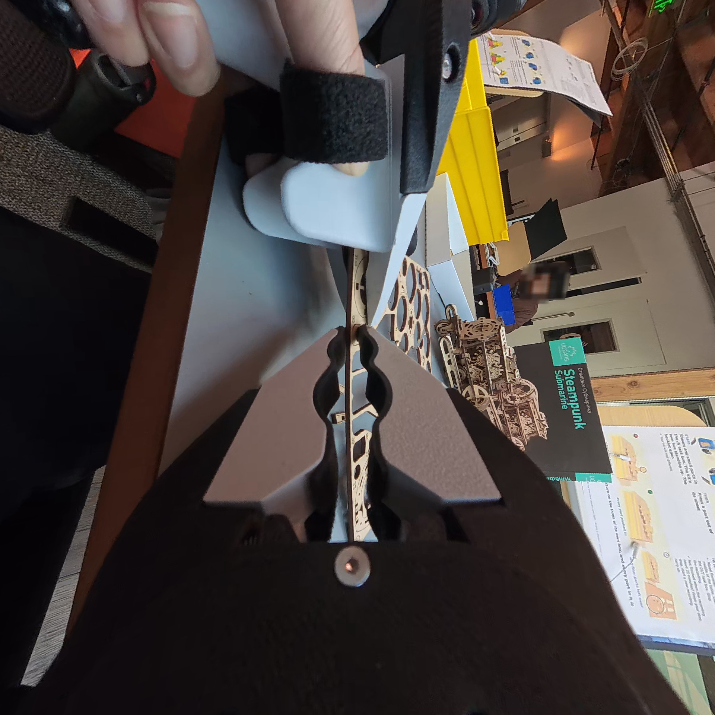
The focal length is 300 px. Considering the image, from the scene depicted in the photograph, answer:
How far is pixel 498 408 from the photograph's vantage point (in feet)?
1.53

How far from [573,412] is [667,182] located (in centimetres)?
594.9

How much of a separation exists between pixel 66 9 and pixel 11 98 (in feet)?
0.45

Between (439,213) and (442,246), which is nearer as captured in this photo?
(442,246)

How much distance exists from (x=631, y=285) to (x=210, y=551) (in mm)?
5534

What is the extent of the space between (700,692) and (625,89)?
294.54 inches

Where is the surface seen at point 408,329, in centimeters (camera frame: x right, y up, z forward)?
(3.9, 2.2, 23.1)

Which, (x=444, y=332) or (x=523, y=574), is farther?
(x=444, y=332)

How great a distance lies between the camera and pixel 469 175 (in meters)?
0.46

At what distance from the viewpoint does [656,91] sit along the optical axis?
4582 millimetres

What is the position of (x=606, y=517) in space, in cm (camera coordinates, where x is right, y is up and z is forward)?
(39.4, -25.2, 47.5)

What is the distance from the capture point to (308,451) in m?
0.07

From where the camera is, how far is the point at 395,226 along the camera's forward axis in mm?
122

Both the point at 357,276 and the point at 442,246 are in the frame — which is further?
the point at 442,246

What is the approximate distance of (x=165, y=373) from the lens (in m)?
0.10

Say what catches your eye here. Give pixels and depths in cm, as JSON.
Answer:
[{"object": "instruction page", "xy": [657, 522], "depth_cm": 46.3}, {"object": "assembled wooden model", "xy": [491, 379], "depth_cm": 39.3}, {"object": "dark kit box", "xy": [561, 406], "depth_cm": 42.6}]

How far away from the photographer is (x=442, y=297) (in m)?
0.44

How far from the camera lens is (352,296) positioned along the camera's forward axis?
0.14 metres
